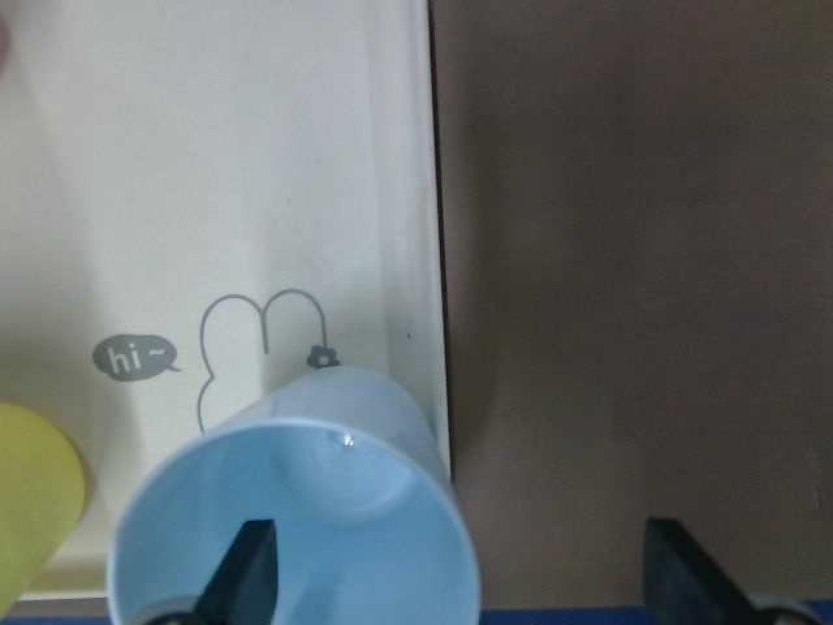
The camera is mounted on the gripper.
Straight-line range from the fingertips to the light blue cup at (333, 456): 58 millimeters.
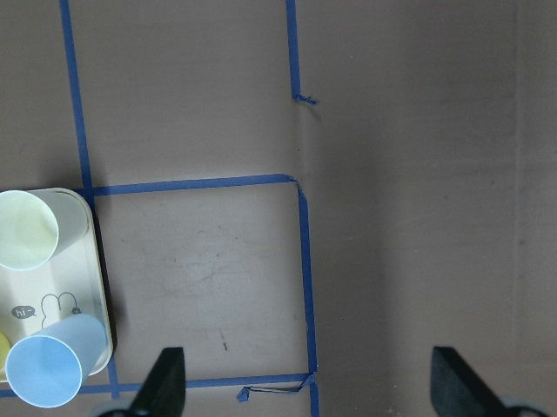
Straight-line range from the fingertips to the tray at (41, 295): 430 millimeters.
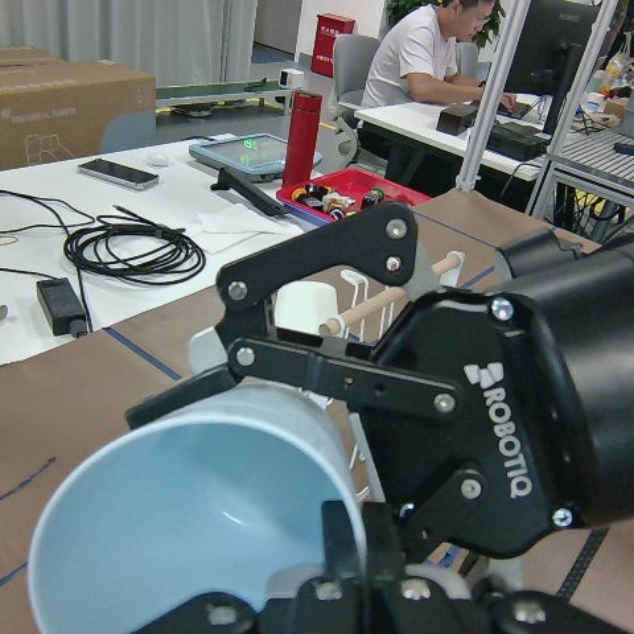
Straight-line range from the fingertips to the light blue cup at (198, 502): 69 millimeters.
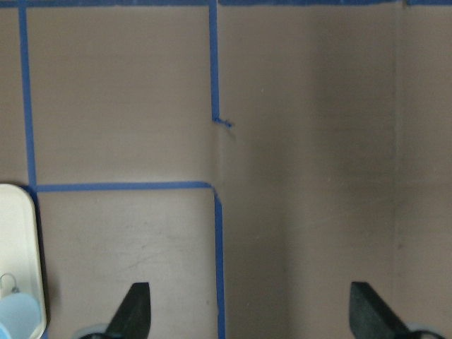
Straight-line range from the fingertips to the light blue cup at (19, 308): 385 millimeters.
